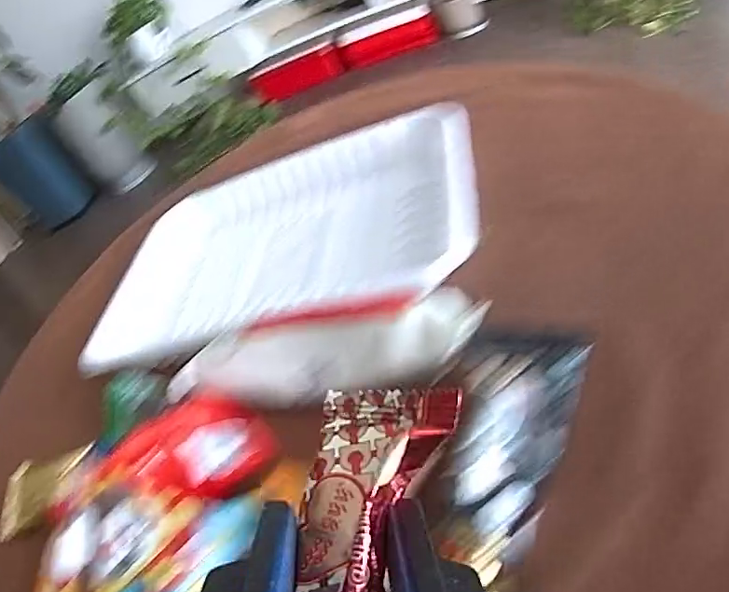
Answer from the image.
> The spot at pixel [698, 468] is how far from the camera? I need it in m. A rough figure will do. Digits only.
0.17
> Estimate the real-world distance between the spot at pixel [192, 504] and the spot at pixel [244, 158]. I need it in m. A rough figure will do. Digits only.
0.42
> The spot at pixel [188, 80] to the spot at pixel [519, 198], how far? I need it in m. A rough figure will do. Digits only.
2.04
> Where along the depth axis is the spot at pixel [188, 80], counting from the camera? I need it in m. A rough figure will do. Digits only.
2.05
